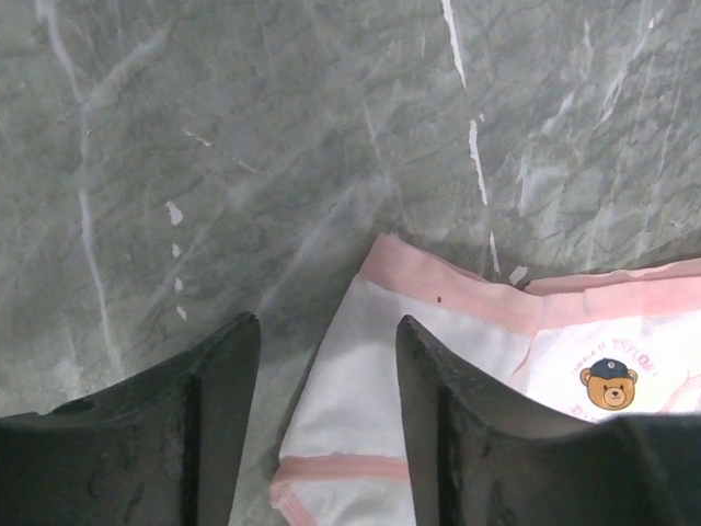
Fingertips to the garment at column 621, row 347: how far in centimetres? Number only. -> 14
